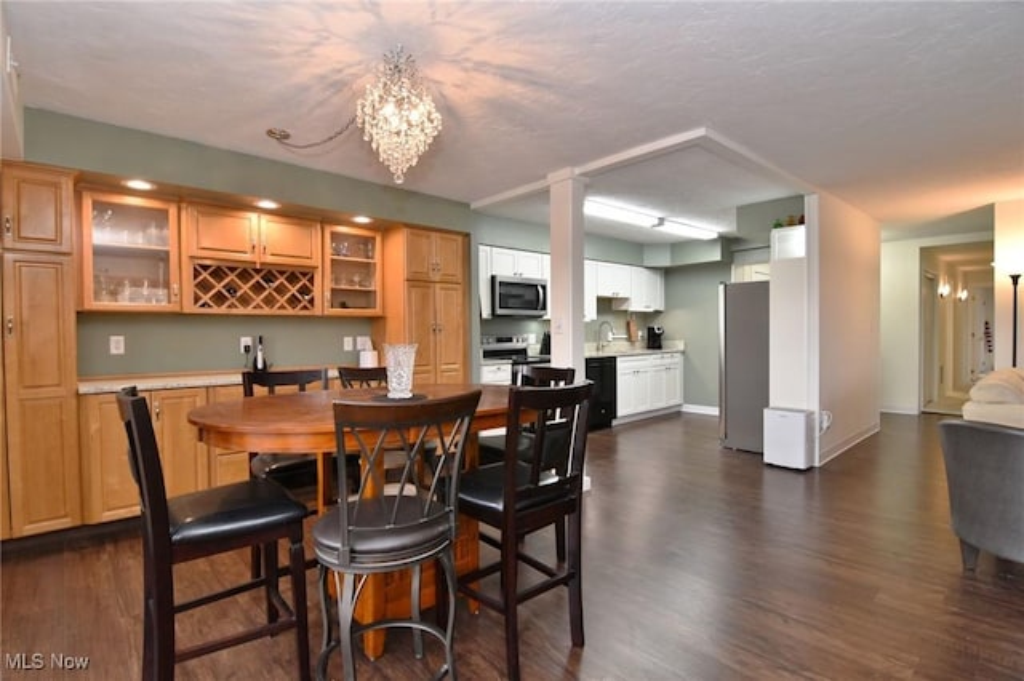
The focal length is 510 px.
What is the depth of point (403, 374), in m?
2.170
